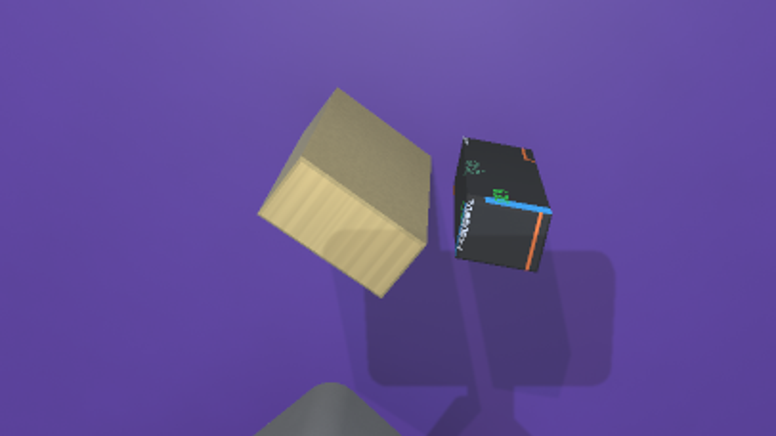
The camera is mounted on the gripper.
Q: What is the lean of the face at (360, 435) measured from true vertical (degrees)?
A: 0 degrees
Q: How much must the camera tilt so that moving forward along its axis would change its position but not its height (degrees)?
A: 68 degrees
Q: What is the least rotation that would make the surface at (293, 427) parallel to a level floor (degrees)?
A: 90 degrees
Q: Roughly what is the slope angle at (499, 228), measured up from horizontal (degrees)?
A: 0 degrees
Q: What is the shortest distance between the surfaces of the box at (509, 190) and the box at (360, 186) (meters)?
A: 0.009 m
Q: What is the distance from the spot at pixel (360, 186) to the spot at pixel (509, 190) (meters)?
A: 0.044 m
